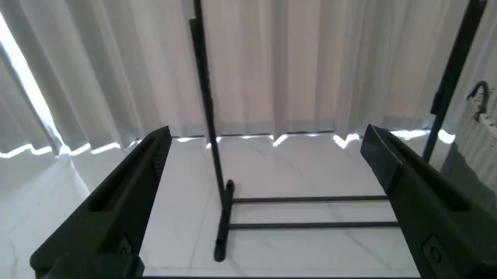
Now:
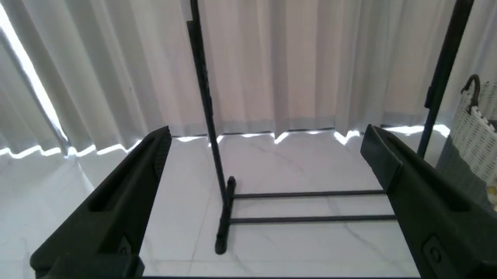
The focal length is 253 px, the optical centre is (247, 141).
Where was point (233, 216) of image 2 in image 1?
[232, 221]
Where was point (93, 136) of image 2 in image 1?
[88, 134]
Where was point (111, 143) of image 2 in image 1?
[106, 142]
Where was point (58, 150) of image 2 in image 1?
[49, 149]
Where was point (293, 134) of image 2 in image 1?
[292, 136]
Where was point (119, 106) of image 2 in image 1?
[115, 105]
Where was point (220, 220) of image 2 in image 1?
[218, 225]
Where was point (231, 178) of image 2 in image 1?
[230, 182]
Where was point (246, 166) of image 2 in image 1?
[245, 169]
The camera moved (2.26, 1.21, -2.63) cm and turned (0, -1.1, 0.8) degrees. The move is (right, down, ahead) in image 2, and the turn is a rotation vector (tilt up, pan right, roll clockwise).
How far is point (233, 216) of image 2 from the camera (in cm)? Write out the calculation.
Same point in image 1: (232, 221)
Lens distortion: small
Without the rotation = (232, 221) rotated by (0, 1.1, -0.8) degrees = (238, 221)
Shift in x = 238 − 233 = 5 px, too small to triangulate
Depth ≈ 104.8 cm
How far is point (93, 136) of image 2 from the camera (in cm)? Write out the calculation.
Same point in image 1: (88, 134)
Lens distortion: small
Without the rotation = (88, 134) rotated by (0, 1.1, -0.8) degrees = (95, 136)
Shift in x = 95 − 93 = 2 px, too small to triangulate
Depth ≈ 153.8 cm
